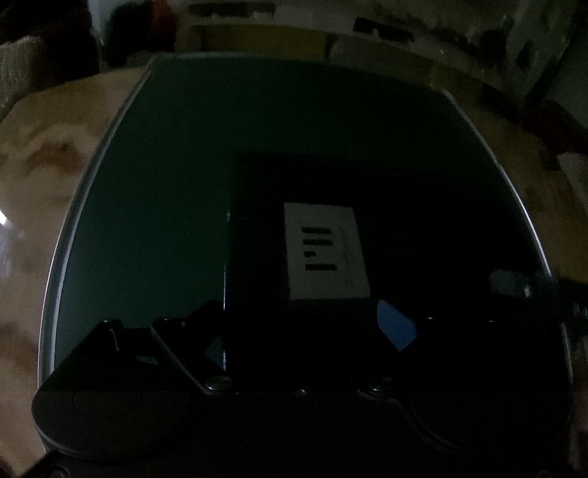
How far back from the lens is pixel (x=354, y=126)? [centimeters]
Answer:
Estimated at 31.5 centimeters.
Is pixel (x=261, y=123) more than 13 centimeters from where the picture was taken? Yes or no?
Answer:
yes
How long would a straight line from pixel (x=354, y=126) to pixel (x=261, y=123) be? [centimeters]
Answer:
They're about 11.3 centimeters apart.
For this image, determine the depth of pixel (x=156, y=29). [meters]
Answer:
Its depth is about 1.058 meters.
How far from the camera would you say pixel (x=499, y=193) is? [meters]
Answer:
Close to 0.315 meters.
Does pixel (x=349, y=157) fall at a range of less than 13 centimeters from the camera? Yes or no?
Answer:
no
